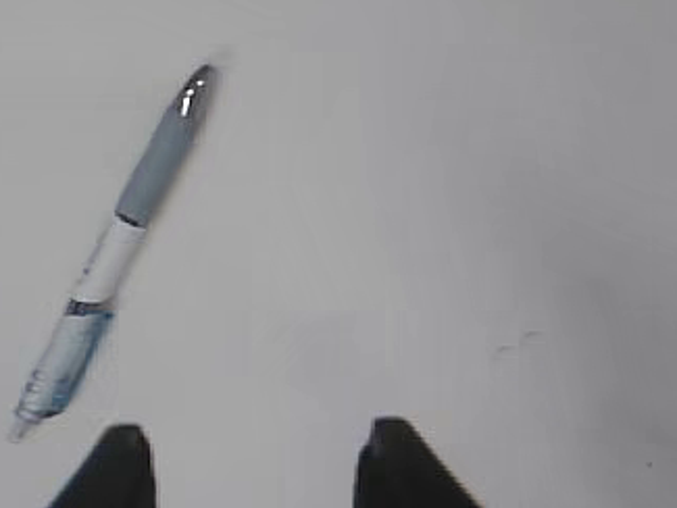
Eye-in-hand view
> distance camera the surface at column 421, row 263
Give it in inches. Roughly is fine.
about 12 in
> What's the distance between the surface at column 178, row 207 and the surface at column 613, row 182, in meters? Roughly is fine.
about 0.13 m
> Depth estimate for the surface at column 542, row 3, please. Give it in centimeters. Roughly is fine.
about 29 cm
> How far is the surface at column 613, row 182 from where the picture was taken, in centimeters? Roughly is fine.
about 29 cm
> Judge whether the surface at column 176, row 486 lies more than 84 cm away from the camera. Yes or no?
no
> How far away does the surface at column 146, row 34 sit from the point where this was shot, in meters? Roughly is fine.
about 0.32 m
